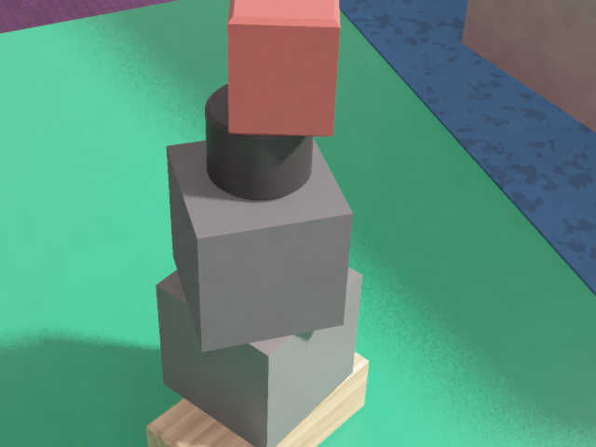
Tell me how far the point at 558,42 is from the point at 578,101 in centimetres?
3.2

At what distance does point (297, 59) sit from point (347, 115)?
0.275 metres

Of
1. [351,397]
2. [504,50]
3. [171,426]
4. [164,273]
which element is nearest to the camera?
[171,426]

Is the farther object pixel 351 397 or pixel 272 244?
pixel 351 397

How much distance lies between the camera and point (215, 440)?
33.3 cm

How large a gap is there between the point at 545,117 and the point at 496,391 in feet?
0.626

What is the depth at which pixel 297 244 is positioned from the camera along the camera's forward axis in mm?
283

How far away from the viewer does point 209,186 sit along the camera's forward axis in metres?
0.289

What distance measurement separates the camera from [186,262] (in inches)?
11.82

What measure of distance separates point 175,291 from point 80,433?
0.081m

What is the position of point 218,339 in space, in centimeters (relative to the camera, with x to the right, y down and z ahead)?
(-2.3, 3.4, 29.8)

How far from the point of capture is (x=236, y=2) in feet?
0.831

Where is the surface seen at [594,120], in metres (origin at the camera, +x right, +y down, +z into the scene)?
(0.149, -0.052, 0.518)

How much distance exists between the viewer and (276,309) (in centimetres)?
29.7

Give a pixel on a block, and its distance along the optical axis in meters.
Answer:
(282, 66), 0.255 meters

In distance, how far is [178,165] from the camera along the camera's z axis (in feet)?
0.972

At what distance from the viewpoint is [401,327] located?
0.411 m

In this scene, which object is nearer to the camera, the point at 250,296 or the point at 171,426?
the point at 250,296
